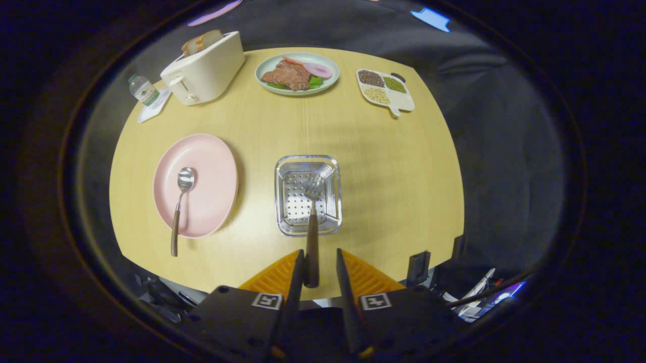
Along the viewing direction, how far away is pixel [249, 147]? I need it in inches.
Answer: 11.3 inches.
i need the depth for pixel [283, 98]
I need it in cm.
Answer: 31.3 centimeters.
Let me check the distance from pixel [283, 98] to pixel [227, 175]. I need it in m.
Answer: 0.227 meters.
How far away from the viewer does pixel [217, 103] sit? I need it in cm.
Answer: 27.7 centimeters.
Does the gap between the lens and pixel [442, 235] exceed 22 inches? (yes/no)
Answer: No.
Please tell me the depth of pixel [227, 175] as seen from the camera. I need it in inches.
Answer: 10.4 inches.
